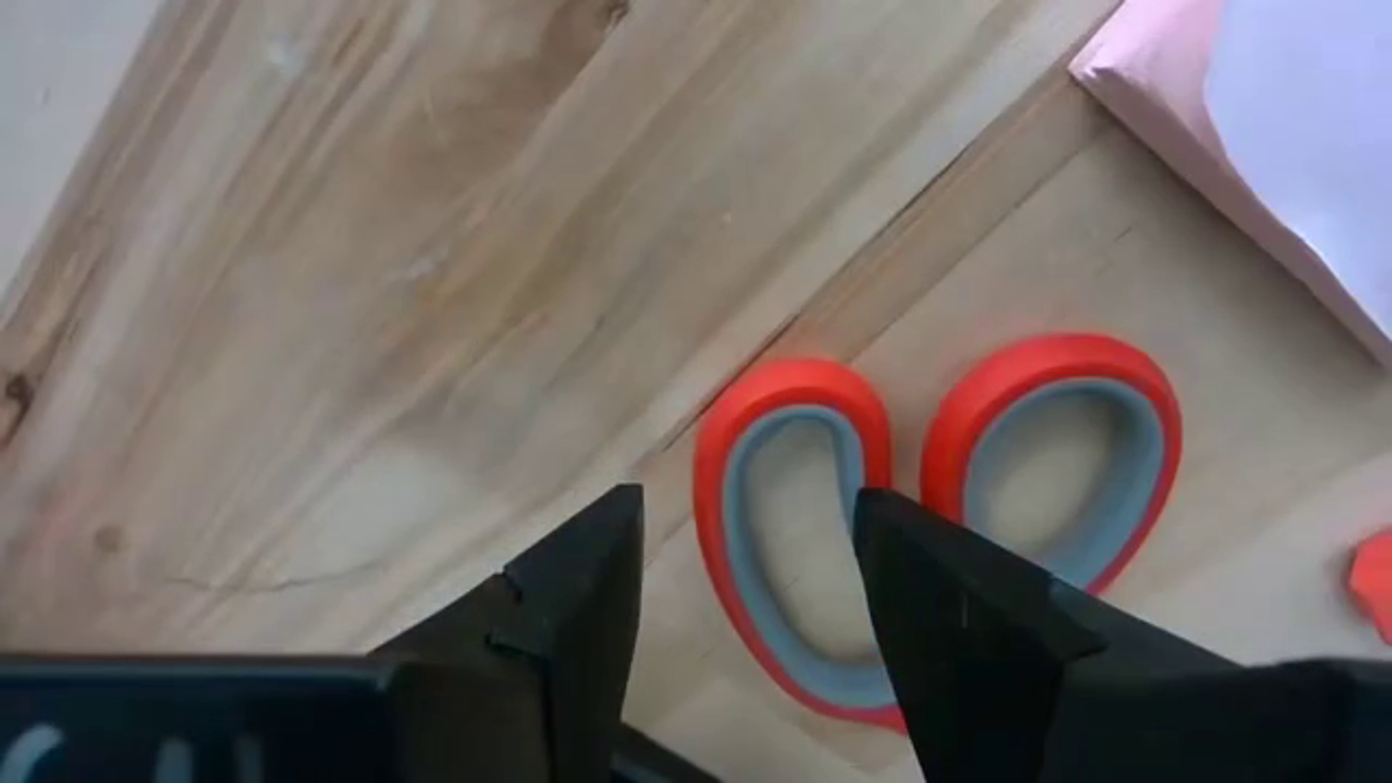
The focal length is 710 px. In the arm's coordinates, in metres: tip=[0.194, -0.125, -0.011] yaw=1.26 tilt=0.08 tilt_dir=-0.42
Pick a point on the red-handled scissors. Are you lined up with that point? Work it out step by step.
Red-handled scissors: at (936, 490)
Where the gripper would land: (763, 503)
Gap right in the image ~ 0.025 m
Gap up in the image ~ 0.006 m
Image right, in the arm's axes = (cos(yaw), sin(yaw)) = (cos(1.26), sin(1.26)) = (0.306, 0.952)
Image up, in the arm's axes = (-sin(yaw), cos(yaw)) = (-0.952, 0.306)
Move = gap right * image right + gap up * image up = 0.025 * (0.306, 0.952) + 0.006 * (-0.952, 0.306) = (0.002, 0.026) m
Goal = tip + move = (0.194, -0.125) + (0.002, 0.026) = (0.196, -0.099) m
Distance to move = sqrt(0.002**2 + 0.026**2) = 0.026 m
Lined up (within 0.02 m)? 0.026 >= 0.02, so no
